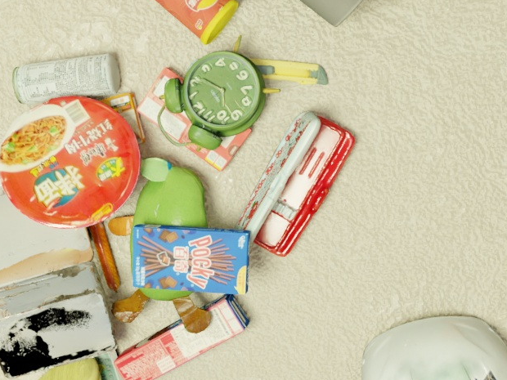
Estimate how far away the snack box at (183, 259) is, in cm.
100.9
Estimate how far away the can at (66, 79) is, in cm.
107.4
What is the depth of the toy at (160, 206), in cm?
107.6
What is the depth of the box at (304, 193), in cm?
101.9
